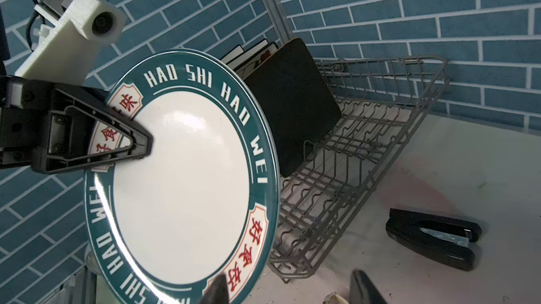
Looking at the black stapler at <433, 242> and the plate at <187, 179>, the one closer to the robot's fingers is the plate.
